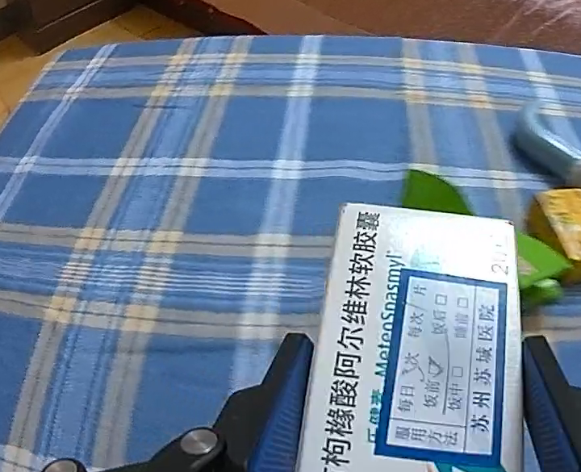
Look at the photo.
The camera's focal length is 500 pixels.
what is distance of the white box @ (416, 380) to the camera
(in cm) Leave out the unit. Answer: 10.5
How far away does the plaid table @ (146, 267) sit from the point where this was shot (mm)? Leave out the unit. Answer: 203
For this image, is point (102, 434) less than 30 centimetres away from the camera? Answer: Yes.
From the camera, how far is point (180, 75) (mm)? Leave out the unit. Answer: 299
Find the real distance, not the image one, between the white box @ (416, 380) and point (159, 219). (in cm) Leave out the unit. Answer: 15.0
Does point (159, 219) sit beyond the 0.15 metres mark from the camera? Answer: Yes.
